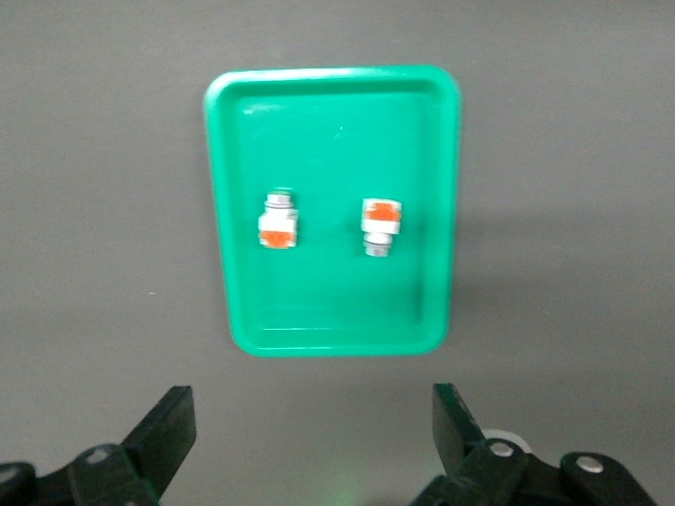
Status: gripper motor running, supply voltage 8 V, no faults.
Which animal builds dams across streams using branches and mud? The beaver
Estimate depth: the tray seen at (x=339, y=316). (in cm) 52
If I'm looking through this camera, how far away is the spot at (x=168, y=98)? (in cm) 45
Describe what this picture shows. Two small white and orange parts with silvery ends lie in a green tray on a grey surface, with black gripper fingers at the bottom edge.
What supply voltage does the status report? 8 V
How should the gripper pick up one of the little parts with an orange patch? Gently, by its wider sides
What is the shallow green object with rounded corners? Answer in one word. Tray
